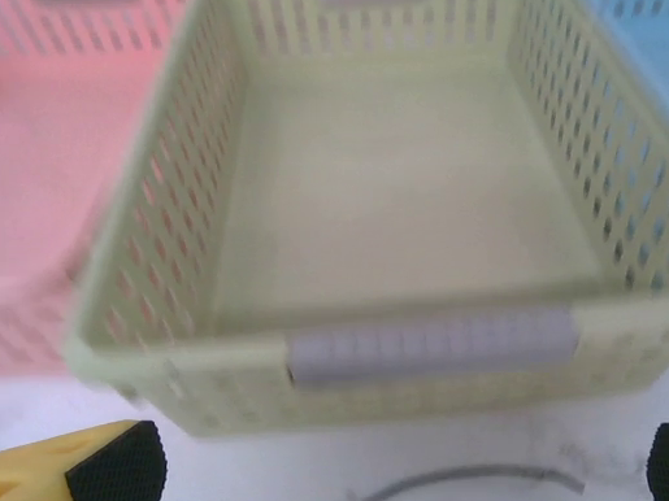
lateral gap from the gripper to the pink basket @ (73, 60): left: 25.1 centimeters
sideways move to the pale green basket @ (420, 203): right: 0.7 centimeters
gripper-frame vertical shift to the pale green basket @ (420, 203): down: 2.9 centimeters
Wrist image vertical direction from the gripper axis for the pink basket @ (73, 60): up
